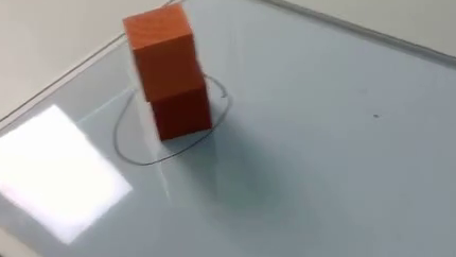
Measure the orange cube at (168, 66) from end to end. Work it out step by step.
Real size ≈ 10.8 cm
Edges: (153, 11), (187, 135)
Size in pixels = √((187 − 153)² + (135 − 11)²) = 129 px
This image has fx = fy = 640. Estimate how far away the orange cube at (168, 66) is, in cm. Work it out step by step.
Distance from the camera = focal length × real size ÷ size in pixels = 640 × 10.8 ÷ 129 = 53.6 cm
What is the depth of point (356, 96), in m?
0.59
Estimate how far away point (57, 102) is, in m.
0.63
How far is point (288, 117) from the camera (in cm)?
57.5
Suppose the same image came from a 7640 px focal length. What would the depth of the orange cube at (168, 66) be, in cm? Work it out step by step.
Distance from the camera = focal length × real size ÷ size in pixels = 7640 × 10.8 ÷ 129 = 639.6 cm
